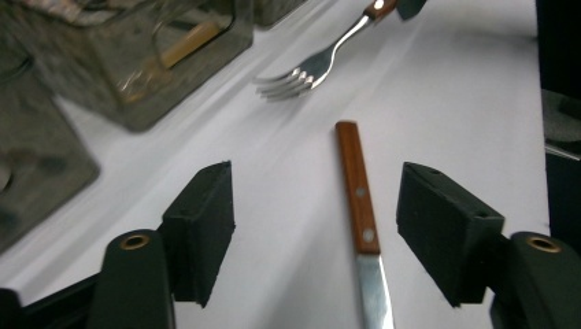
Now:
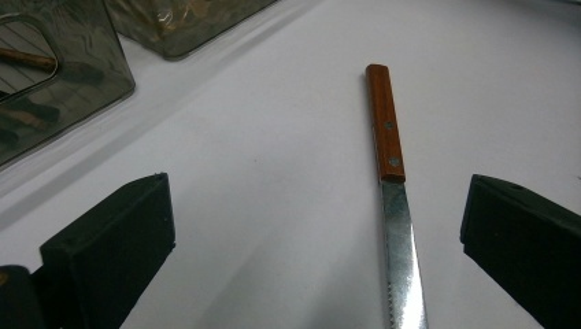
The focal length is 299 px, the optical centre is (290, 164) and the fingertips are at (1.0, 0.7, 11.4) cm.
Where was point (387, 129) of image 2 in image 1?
[359, 197]
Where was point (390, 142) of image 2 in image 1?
[363, 212]
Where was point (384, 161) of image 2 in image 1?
[359, 234]
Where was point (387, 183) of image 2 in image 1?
[363, 259]
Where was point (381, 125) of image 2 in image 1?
[353, 192]
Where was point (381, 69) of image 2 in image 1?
[350, 126]
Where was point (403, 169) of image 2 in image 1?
[378, 241]
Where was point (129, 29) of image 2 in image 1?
[89, 101]
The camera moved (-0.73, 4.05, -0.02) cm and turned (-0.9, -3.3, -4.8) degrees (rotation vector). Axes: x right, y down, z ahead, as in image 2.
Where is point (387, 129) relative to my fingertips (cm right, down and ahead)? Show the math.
Match in image 1: (359, 197)
Lens distortion: small
Corrected for the turn = (359, 197) rotated by (0.9, 3.3, 4.8) degrees = (374, 199)
Disparity in y = 199 - 129 = 70 px
Pixels from centre = 199 - 164 = 35 px
Depth = (focal length * move down - pixels from centre * move ahead) / disparity = (299 * 4.05 - 35 * (-0.02)) / 70 = (1210.95 - (-0.7)) / 70 = 1211.65 / 70 = 17.3 cm
Right of the camera = (x - centre x) * depth / focal length = (387 - 290) * 17.3 / 299 = 5.6 cm
Down from the camera = (y - centre y) * depth / focal length = (129 - 164) * 17.3 / 299 = -2.0 cm
Offset = (right, down, depth) - fingertips = (5.6, -2.0, 17.3) - (1.0, 0.7, 11.4) = (4.6, -2.7, 5.9) cm
Would the fingertips close on that exact spot? no
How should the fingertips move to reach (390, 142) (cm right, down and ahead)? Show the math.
Match in image 1: (363, 212)
Lens distortion: small
Corrected for the turn = (363, 212) rotated by (0.9, 3.3, 4.8) degrees = (377, 215)
Disparity in y = 215 - 142 = 73 px
Pixels from centre = 215 - 164 = 51 px
Depth = (focal length * move down - pixels from centre * move ahead) / disparity = (299 * 4.05 - 51 * (-0.02)) / 73 = (1210.95 - (-1.02)) / 73 = 1211.97 / 73 = 16.6 cm
Right of the camera = (x - centre x) * depth / focal length = (390 - 290) * 16.6 / 299 = 5.6 cm
Down from the camera = (y - centre y) * depth / focal length = (142 - 164) * 16.6 / 299 = -1.2 cm
Offset = (right, down, depth) - fingertips = (5.6, -1.2, 16.6) - (1.0, 0.7, 11.4) = (4.6, -1.9, 5.2) cm
Would the fingertips close on that exact spot? no
